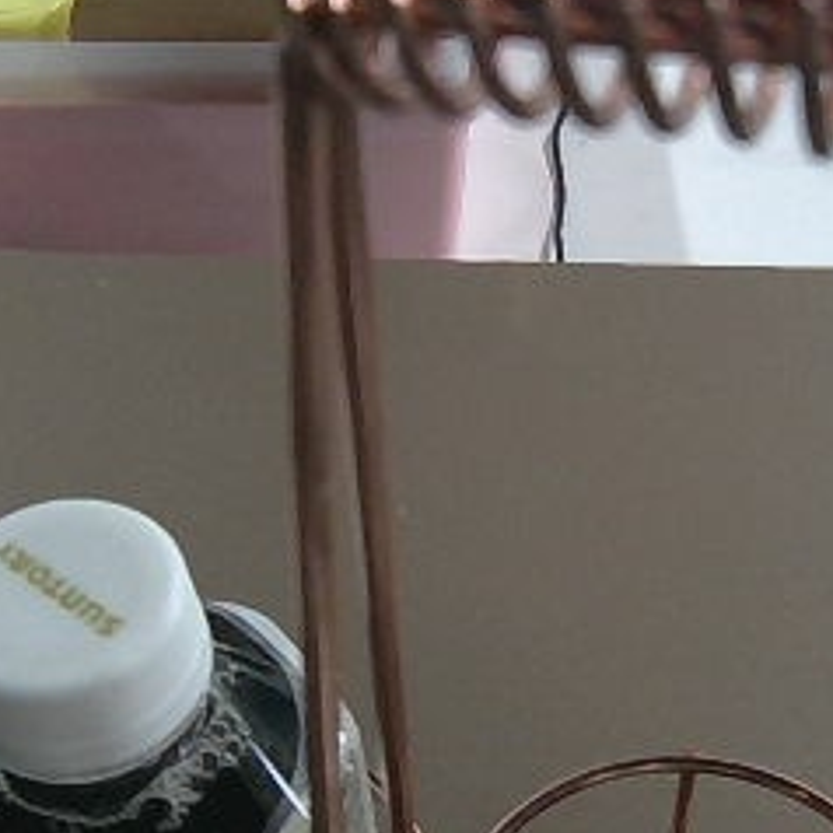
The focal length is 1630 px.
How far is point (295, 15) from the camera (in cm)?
9.4
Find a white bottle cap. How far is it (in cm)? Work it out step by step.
Location: (68, 617)
Edges: (26, 507), (120, 771)
Size in pixels = sqrt((120 - 26)^2 + (771 - 507)^2) = 280 px
Real size: about 3.4 cm
Distance from the camera = focal length * real size / size in pixels = 1630 * 3.4 / 280 = 19.8 cm
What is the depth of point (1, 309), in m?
0.546
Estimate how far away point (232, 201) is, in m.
0.660
